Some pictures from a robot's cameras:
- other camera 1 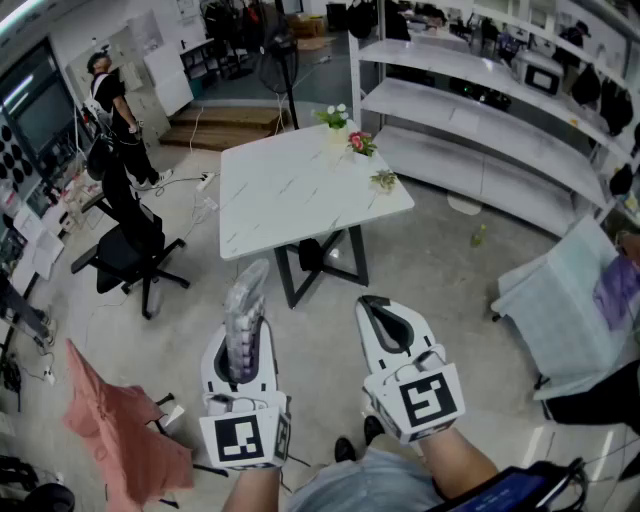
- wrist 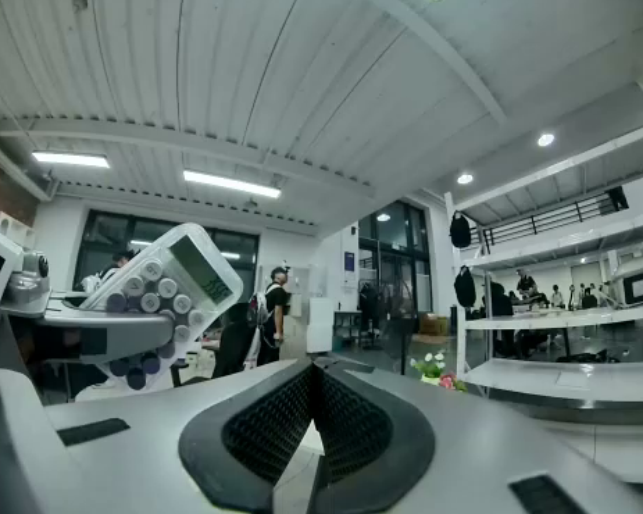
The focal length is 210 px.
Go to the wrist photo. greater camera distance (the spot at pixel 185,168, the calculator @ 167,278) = spot at pixel 185,168
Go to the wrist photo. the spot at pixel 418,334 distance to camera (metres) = 5.77
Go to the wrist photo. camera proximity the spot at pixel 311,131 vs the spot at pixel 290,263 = spot at pixel 311,131
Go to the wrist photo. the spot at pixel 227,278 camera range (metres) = 0.19
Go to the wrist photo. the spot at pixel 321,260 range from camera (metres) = 4.58
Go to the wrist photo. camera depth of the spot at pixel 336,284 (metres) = 4.62
